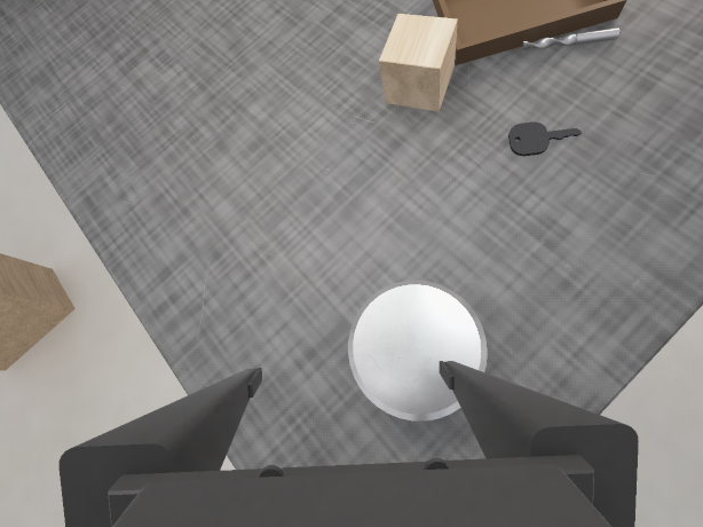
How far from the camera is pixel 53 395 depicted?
130.6 cm

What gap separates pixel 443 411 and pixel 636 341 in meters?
0.134

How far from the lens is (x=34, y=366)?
135.6 cm

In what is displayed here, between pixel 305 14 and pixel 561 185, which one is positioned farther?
pixel 305 14

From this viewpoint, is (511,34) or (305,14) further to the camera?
(305,14)

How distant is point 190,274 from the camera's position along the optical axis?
1.037 ft

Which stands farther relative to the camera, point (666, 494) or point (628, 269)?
point (666, 494)

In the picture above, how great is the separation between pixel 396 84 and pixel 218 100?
0.594 feet

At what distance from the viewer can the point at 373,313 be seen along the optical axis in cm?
24.0

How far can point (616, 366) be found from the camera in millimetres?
235

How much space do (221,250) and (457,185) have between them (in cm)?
20.0

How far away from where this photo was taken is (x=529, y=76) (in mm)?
308

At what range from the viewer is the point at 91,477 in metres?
0.083

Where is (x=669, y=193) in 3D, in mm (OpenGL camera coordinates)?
(222, 49, -259)

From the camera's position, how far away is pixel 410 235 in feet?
0.944

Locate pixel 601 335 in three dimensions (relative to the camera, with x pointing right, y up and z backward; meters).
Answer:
(0.162, -0.046, -0.242)

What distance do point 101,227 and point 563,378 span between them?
0.397 meters
